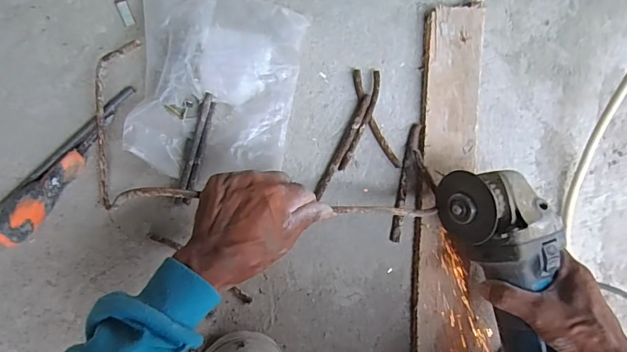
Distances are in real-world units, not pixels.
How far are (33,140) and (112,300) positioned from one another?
0.736ft

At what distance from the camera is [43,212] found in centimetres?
39.7

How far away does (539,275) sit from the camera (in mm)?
421

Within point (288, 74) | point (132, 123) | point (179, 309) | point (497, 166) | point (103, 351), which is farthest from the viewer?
point (497, 166)

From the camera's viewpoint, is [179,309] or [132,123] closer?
[179,309]

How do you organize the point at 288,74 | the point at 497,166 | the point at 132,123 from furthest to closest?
1. the point at 497,166
2. the point at 288,74
3. the point at 132,123

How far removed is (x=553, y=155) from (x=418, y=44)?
19.9 centimetres

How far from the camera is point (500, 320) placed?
0.445 m

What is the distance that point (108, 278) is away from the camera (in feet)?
1.394

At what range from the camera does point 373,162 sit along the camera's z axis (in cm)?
49.5

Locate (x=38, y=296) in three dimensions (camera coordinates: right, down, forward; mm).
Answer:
(-287, 125, 408)

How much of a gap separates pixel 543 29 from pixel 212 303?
475mm

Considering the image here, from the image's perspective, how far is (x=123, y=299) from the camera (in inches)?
11.64

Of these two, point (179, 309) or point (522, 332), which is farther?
point (522, 332)

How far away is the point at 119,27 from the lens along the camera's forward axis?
44.5 cm

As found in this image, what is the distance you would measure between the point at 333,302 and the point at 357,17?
31.2cm

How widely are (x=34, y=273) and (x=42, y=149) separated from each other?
5.06 inches

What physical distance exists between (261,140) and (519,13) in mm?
323

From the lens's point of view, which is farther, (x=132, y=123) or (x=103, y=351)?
(x=132, y=123)

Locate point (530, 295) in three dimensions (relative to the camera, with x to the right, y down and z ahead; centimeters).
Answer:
(19.0, 10.9, 40.7)

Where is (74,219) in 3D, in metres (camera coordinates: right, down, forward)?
(-0.251, 0.045, 0.423)

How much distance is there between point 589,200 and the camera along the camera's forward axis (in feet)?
1.797

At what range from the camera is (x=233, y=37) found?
0.453 metres
